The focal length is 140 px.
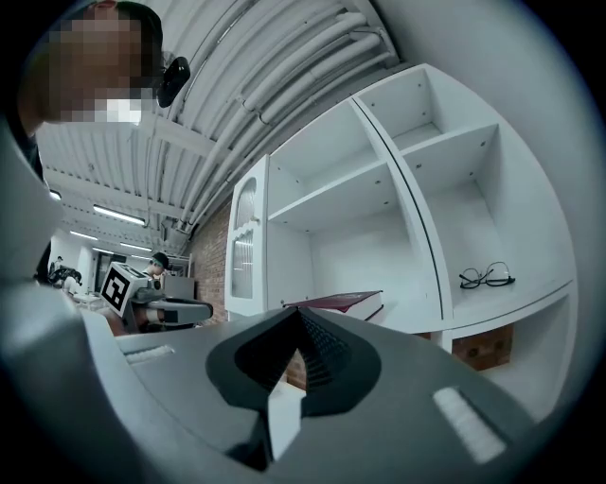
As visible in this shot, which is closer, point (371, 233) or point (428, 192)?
point (428, 192)

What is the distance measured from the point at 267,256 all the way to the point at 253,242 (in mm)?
83

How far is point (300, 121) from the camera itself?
1.025 m

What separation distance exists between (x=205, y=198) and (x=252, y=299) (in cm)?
188.2

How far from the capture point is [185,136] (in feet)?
3.539

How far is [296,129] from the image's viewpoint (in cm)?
104.6

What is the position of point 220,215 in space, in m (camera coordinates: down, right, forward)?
(-0.358, -1.184, 1.864)

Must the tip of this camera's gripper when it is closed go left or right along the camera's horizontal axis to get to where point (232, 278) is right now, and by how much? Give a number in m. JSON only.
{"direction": "left", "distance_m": 0.289}

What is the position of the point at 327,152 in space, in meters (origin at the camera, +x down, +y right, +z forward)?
(-0.387, 0.106, 0.570)

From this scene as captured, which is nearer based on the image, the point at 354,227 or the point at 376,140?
the point at 376,140

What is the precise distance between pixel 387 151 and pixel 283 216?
33.8 cm

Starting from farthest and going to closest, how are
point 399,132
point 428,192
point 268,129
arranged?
point 268,129, point 399,132, point 428,192

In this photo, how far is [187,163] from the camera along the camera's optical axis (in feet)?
5.050

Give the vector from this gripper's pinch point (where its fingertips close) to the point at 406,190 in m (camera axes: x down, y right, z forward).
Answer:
(-0.145, 0.199, 0.118)

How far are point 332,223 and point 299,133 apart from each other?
1.241 ft

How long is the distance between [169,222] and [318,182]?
12.560 feet

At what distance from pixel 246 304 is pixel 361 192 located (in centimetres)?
49.7

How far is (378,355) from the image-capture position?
4.4 centimetres

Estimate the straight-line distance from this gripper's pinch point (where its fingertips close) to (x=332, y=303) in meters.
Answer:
0.170

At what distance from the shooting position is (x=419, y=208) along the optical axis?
207 mm

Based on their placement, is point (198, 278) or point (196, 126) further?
point (198, 278)

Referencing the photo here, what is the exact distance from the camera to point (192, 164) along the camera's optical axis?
1.578 metres

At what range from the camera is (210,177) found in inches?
66.27

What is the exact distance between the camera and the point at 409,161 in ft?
0.801

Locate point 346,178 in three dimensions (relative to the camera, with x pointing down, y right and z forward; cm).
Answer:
(-14.6, 10.1, 31.4)

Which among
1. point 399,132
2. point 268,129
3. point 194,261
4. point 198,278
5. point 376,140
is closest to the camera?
point 376,140

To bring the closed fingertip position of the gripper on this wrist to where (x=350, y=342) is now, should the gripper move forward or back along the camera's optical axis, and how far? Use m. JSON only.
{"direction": "back", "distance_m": 0.051}
